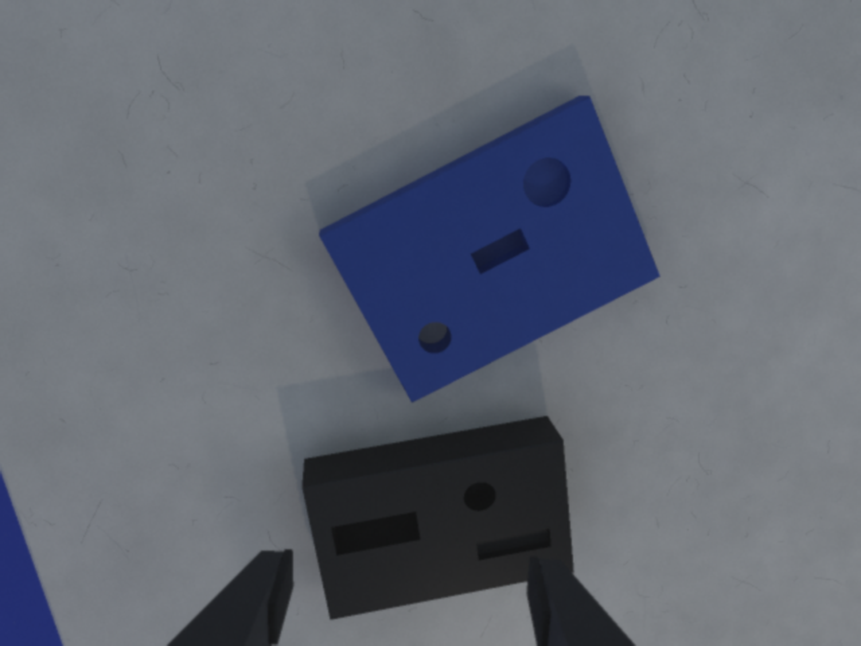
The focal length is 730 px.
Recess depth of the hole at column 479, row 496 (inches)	0.4 inches
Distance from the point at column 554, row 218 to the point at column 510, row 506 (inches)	4.0 inches
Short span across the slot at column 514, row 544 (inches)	0.3 inches
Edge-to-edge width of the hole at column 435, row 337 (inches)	0.4 inches
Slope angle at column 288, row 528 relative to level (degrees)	0 deg
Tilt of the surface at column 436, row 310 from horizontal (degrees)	0 deg
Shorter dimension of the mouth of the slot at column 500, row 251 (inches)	0.3 inches
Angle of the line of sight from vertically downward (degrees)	19 deg
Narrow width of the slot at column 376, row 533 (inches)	0.5 inches
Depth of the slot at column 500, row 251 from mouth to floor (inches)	0.3 inches
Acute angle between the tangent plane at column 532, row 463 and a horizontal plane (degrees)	0 deg
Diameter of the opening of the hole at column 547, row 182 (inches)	0.6 inches
